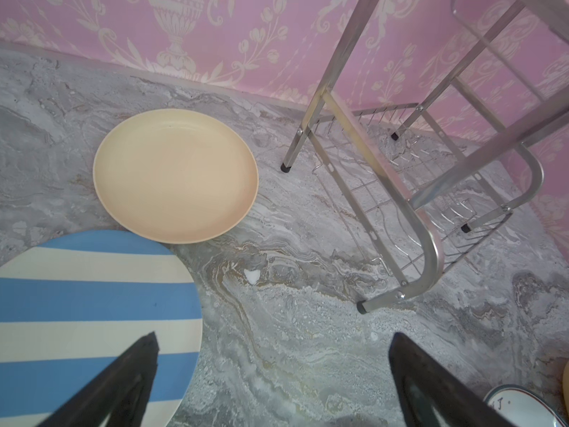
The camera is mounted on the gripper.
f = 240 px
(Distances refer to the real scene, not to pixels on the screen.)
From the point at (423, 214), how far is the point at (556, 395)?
Best guess: 41.6 cm.
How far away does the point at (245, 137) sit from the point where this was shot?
Looks like 40.3 cm.
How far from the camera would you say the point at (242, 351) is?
26.2 cm, roughly.
